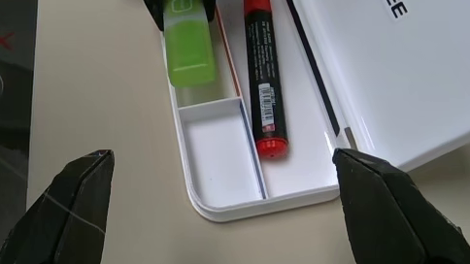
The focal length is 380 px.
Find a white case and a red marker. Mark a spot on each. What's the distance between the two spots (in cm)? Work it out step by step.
White case: at (417, 82), depth ≈ 17.4 cm
Red marker: at (265, 90), depth ≈ 21.2 cm
Gap in the image plane ≈ 6.3 cm
Depth gap = 21.2 - 17.4 = 3.8 cm
Straight-line distance = sqrt(gap in the image plane^2 + depth gap^2) = sqrt(6.3^2 + 3.8^2) = 7.4 cm
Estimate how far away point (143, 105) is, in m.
0.228
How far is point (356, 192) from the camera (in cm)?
10.5
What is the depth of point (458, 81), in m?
0.157
